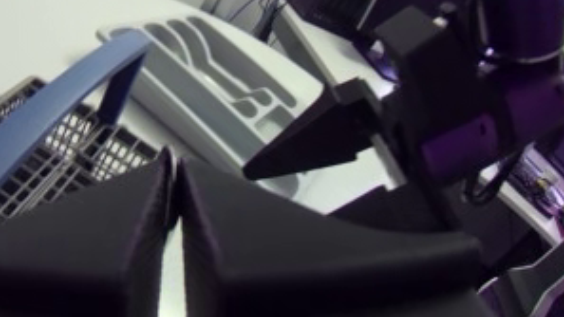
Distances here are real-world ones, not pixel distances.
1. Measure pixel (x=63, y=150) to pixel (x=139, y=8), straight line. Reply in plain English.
That's roughly 60.0 centimetres.
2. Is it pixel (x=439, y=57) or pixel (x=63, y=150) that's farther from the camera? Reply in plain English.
I'd go with pixel (x=63, y=150).
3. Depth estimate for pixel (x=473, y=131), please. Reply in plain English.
Its depth is about 21.5 centimetres.
